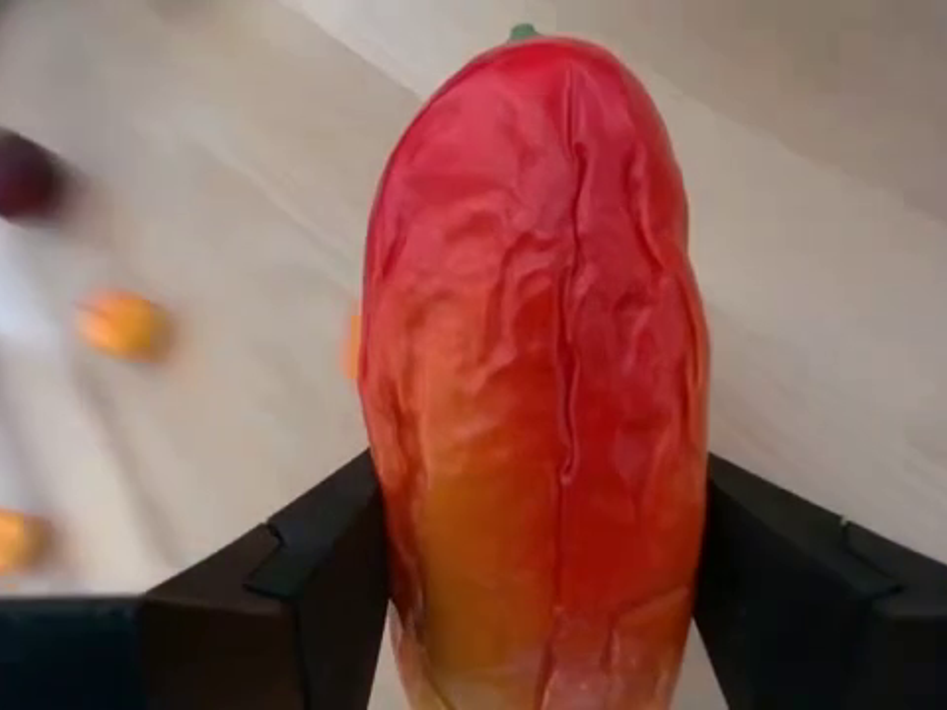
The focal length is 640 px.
In inches, how far is the dark red ball from the fingertips along x, y and z, given camera axes x right, y up, z backward? Positive values mean it lies in that axis's positive direction from the fingertips.

-9.4, 4.4, -8.3

